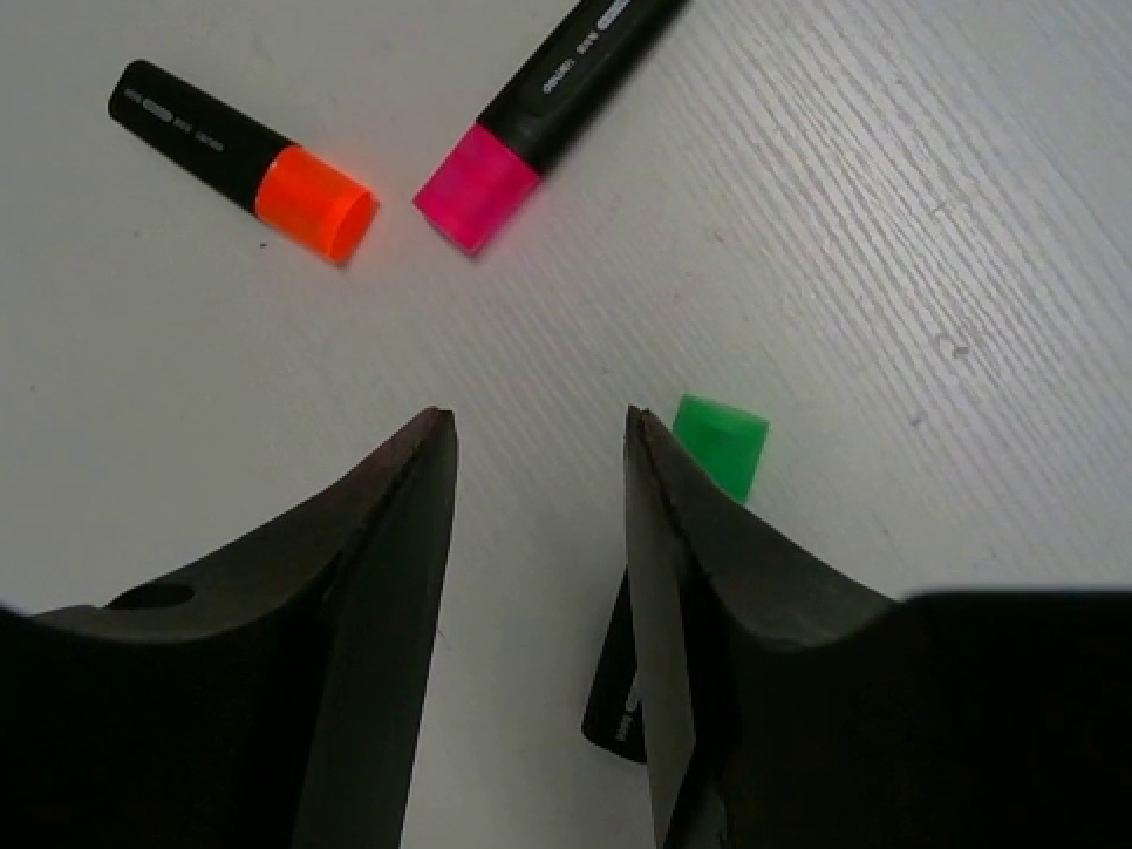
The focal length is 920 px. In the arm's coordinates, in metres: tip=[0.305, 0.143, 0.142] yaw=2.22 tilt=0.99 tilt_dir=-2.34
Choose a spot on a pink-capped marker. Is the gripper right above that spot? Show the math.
Pink-capped marker: pixel (547, 104)
Going straight down, the gripper lands at: (655, 422)
Gap right in the picture ≈ -0.029 m
Gap up in the picture ≈ 0.095 m
Picture right, in the arm's axes = (cos(yaw), sin(yaw)) = (cos(2.22), sin(2.22)) = (-0.605, 0.797)
Picture up, in the arm's axes = (-sin(yaw), cos(yaw)) = (-0.797, -0.605)
Move = gap right × picture right + gap up × picture up = -0.029 × (-0.605, 0.797) + 0.095 × (-0.797, -0.605) = (-0.058, -0.081) m
Target = tip + move = (0.305, 0.143) + (-0.058, -0.081) = (0.247, 0.062) m
Length of the move = √((-0.058)² + (-0.081)²) = 0.100 m
Lined up (within 0.02 m)? 0.100 ≥ 0.02, so no
